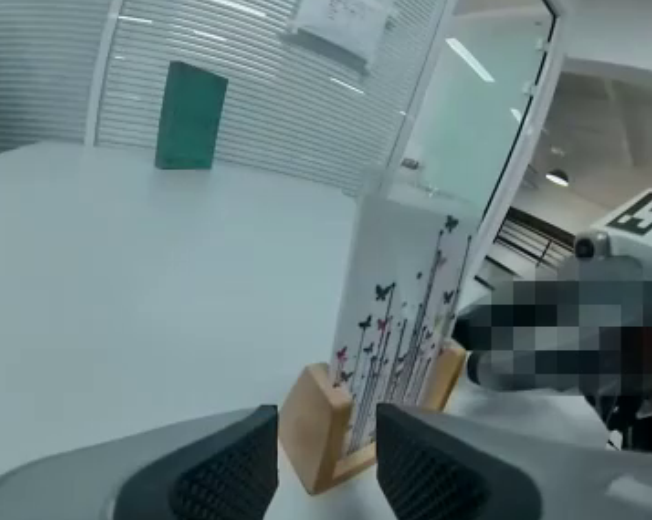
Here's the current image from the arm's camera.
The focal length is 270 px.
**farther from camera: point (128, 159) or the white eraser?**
not in view

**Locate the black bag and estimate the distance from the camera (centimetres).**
black bag not visible

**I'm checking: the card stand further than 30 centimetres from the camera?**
no

